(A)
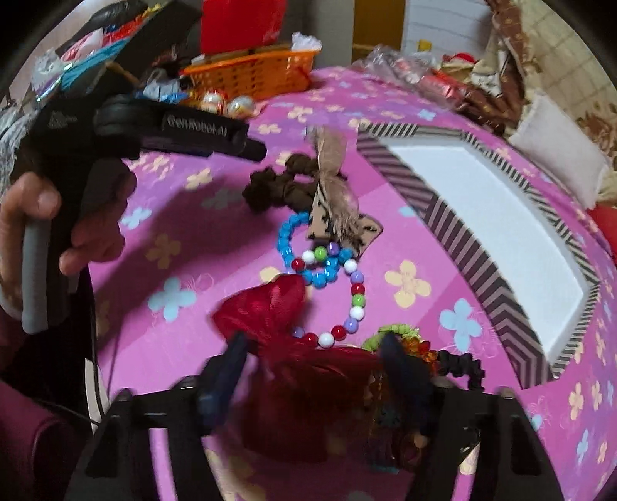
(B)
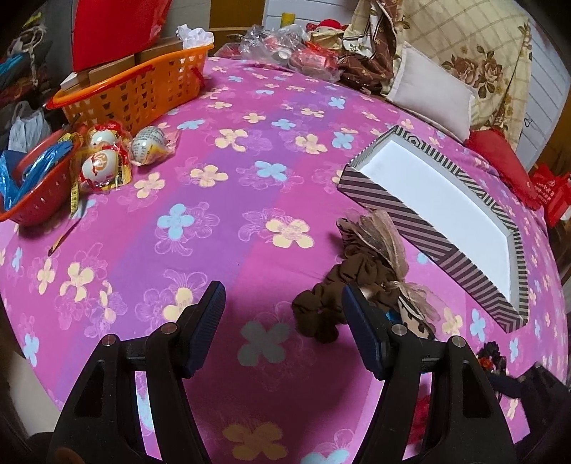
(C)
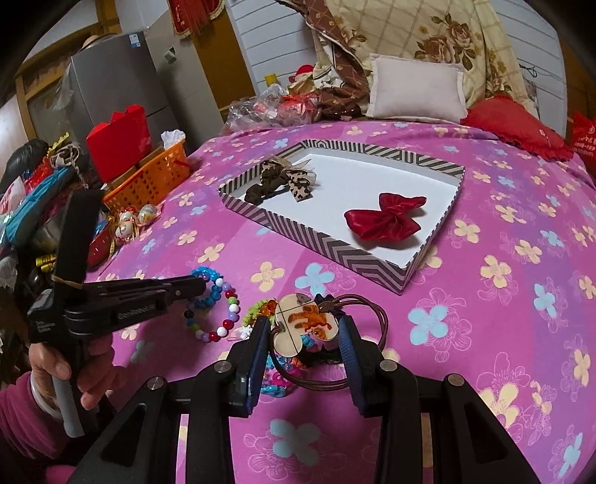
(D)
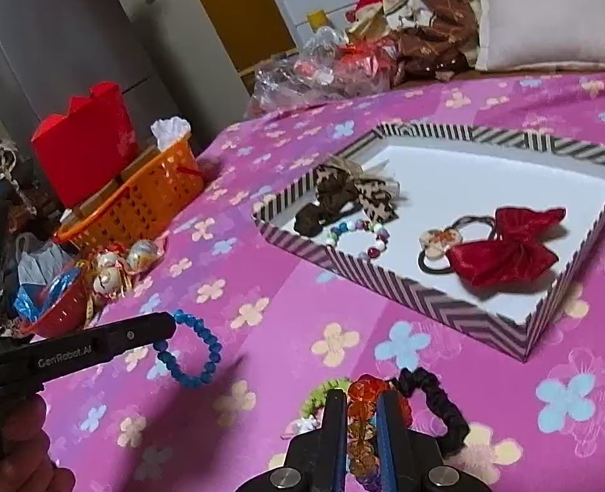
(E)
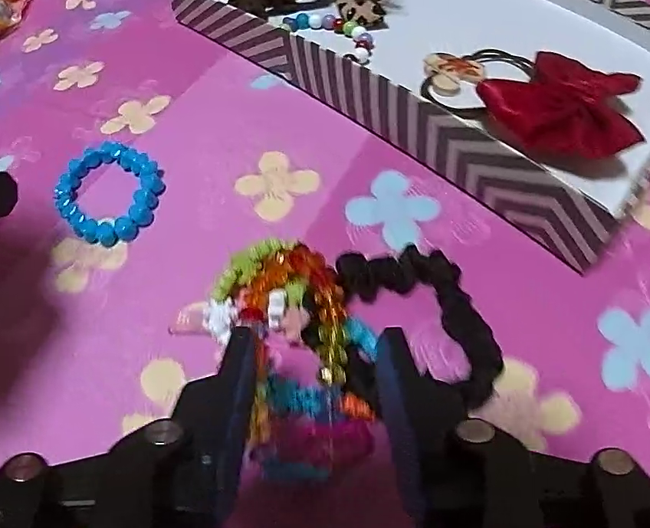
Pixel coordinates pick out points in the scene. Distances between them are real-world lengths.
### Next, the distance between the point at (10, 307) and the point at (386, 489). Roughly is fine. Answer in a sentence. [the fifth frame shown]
A straight line from the point at (10, 307) to the point at (386, 489) would be 17 cm long.

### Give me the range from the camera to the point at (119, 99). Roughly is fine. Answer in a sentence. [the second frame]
In camera coordinates, the point at (119, 99) has a depth of 20 cm.

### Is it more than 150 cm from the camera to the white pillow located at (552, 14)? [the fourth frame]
No.

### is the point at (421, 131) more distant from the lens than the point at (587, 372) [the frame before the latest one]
Yes.

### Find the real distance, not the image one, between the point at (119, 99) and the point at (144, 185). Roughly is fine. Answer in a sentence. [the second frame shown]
Measured point to point, the point at (119, 99) and the point at (144, 185) are 15 cm apart.

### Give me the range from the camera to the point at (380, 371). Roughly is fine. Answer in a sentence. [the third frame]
The point at (380, 371) lies at roughly 7 cm from the camera.

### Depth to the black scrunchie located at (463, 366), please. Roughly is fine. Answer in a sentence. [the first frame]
The black scrunchie located at (463, 366) lies at roughly 12 cm from the camera.

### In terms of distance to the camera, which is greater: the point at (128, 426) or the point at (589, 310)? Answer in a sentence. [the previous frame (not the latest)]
From the camera's viewpoint, the farther of the point at (128, 426) and the point at (589, 310) is the point at (128, 426).

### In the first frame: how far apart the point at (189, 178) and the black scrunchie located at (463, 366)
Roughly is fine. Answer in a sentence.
The distance of the point at (189, 178) from the black scrunchie located at (463, 366) is about 33 cm.

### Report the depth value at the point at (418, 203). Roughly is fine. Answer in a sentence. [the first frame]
The distance between the lens and the point at (418, 203) is 20 cm.

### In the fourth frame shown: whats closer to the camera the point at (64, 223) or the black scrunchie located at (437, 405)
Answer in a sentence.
Weighing the point at (64, 223) against the black scrunchie located at (437, 405) for camera distance, the nearer is the black scrunchie located at (437, 405).

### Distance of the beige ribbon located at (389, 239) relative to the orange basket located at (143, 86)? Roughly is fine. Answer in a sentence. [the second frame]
The distance from the orange basket located at (143, 86) to the beige ribbon located at (389, 239) is 39 cm.

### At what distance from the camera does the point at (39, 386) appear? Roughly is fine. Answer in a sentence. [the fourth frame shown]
The distance from the camera to the point at (39, 386) is 15 cm.

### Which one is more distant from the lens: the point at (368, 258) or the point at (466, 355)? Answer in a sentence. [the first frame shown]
In terms of distance to the camera, between the point at (368, 258) and the point at (466, 355) the larger belongs to the point at (368, 258).

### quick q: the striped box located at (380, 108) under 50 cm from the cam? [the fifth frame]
Yes.

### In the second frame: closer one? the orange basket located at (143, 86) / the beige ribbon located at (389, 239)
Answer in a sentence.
Between the orange basket located at (143, 86) and the beige ribbon located at (389, 239), the one that comes first in depth is the beige ribbon.

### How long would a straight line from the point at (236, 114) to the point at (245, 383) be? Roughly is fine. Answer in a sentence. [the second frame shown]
The direct distance between the point at (236, 114) and the point at (245, 383) works out to 38 cm.

